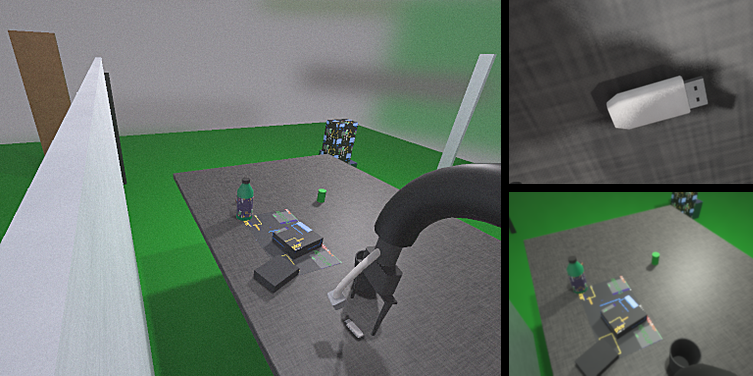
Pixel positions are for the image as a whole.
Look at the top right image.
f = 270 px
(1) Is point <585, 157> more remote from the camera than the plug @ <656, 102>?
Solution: yes
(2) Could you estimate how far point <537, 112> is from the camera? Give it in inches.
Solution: 5.4 inches
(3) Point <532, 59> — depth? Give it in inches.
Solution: 4.8 inches
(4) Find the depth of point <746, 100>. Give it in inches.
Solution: 5.4 inches
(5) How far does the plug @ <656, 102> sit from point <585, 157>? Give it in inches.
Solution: 2.1 inches
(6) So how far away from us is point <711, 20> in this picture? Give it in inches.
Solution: 4.6 inches
